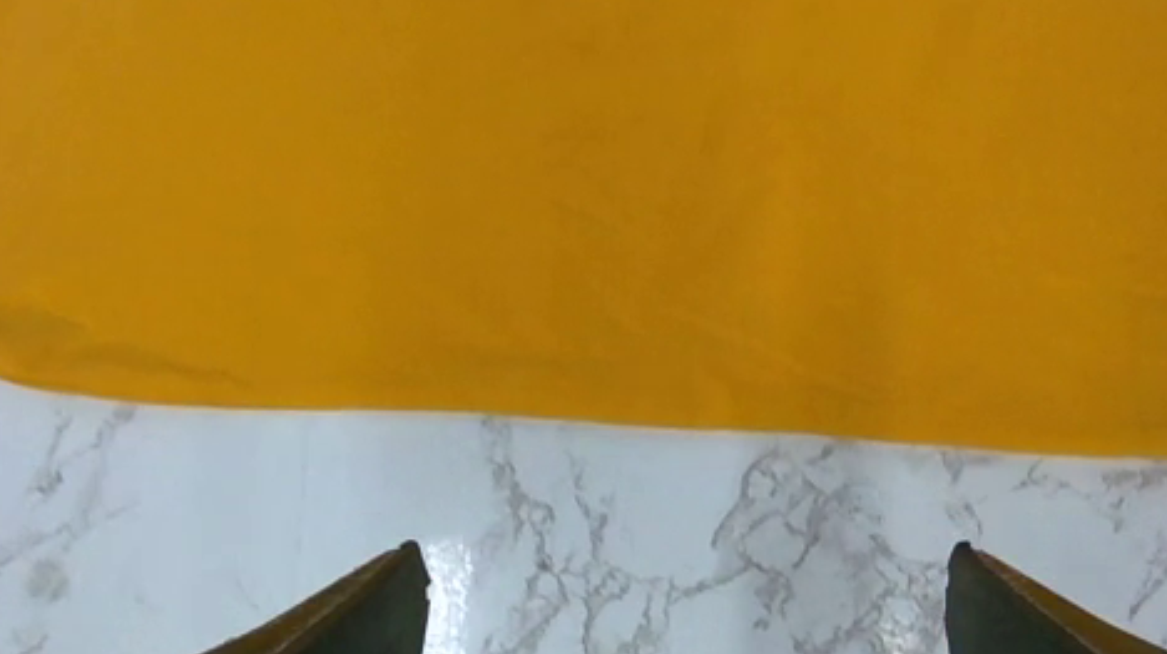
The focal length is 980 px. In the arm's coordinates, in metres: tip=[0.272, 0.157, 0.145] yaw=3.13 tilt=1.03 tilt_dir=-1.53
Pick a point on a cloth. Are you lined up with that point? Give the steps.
Cloth: pixel (785, 135)
Going straight down, the gripper lands at: (729, 581)
Offset right in the image: about 0.019 m
Offset up in the image: about 0.133 m
Image right, in the arm's axes = (cos(yaw), sin(yaw)) = (cos(3.13), sin(3.13)) = (-1.000, 0.012)
Image up, in the arm's axes = (-sin(yaw), cos(yaw)) = (-0.012, -1.000)
Move = offset right * image right + offset up * image up = 0.019 * (-1.000, 0.012) + 0.133 * (-0.012, -1.000) = (-0.021, -0.133) m
Target = tip + move = (0.272, 0.157) + (-0.021, -0.133) = (0.251, 0.024) m
Distance to move = sqrt((-0.021)^2 + (-0.133)^2) = 0.135 m
Lined up (within 0.02 m)? 0.135 >= 0.02, so no
